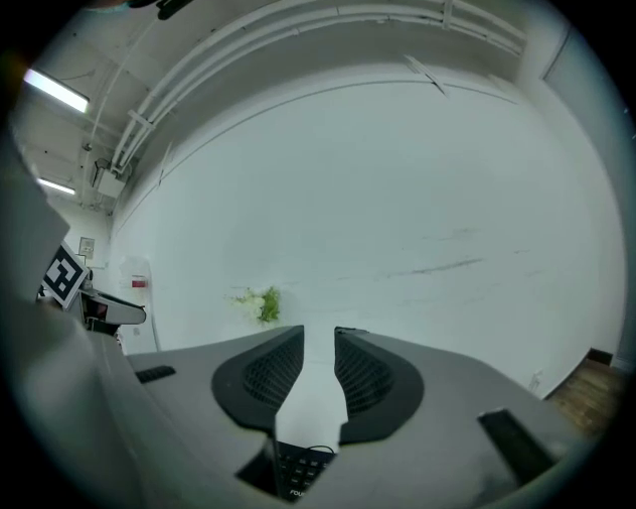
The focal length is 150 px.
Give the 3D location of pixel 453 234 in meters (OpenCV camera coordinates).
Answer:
(0.490, -0.072, 0.441)

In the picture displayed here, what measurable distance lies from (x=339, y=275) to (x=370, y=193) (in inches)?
13.06

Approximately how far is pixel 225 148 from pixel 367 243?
1091mm

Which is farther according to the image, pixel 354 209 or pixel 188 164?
pixel 188 164

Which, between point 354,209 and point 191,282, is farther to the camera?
point 191,282

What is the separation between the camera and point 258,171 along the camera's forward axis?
691mm

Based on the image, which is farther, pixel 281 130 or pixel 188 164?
pixel 188 164

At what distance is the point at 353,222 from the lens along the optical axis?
539 mm

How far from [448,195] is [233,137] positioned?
50.24 inches

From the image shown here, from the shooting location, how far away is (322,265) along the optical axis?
54.9cm

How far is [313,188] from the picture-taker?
0.60 metres

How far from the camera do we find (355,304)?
19.72 inches

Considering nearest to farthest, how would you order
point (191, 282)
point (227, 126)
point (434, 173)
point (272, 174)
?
point (434, 173) < point (272, 174) < point (191, 282) < point (227, 126)

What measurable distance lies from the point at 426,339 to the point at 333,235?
499 millimetres

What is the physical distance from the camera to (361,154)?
56.3 centimetres

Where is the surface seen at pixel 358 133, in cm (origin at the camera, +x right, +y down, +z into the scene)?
(18.9, -55.8, 58.0)

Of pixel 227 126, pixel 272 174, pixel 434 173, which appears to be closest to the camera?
pixel 434 173

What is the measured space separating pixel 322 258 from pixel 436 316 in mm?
455

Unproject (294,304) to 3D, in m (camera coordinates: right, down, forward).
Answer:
(-0.090, 0.191, 0.557)

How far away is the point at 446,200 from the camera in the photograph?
0.46m

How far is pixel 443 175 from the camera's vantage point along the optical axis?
0.47 m

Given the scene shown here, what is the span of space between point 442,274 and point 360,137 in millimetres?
658

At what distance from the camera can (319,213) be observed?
1.894ft
